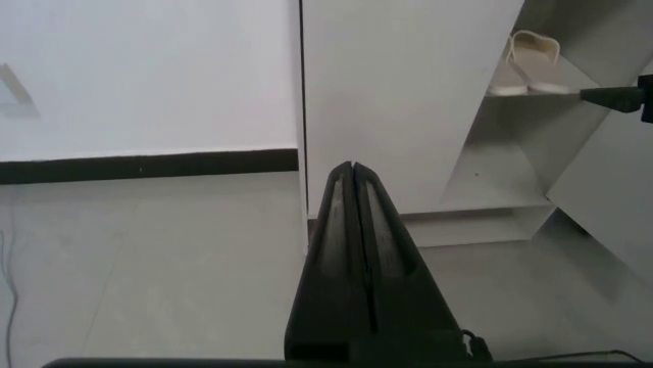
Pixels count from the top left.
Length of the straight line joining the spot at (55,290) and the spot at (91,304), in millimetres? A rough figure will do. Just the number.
79

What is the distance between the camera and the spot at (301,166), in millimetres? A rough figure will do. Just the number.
451

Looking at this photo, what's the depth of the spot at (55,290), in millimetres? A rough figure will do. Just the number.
594

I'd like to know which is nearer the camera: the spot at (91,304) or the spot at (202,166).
spot at (91,304)

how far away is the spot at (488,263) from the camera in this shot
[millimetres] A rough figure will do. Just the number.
648

